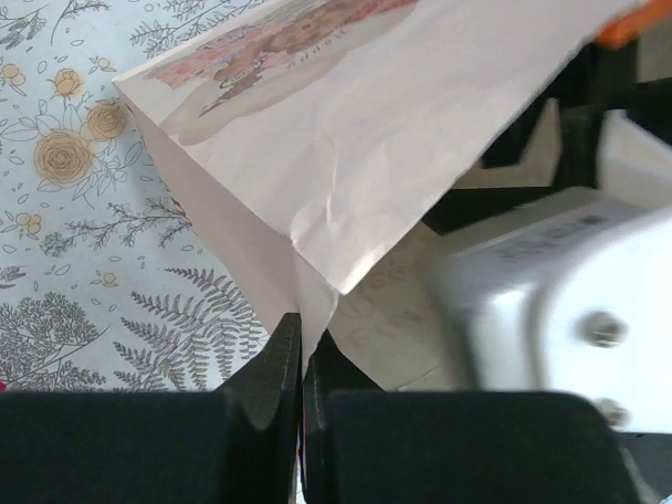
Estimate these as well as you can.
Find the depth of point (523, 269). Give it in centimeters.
9 centimeters
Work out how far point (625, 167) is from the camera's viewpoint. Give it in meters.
0.11 meters
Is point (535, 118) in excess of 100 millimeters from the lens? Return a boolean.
true
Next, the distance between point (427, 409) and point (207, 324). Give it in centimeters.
33 centimeters
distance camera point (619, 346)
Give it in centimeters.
9 centimeters
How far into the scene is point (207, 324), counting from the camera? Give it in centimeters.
35 centimeters
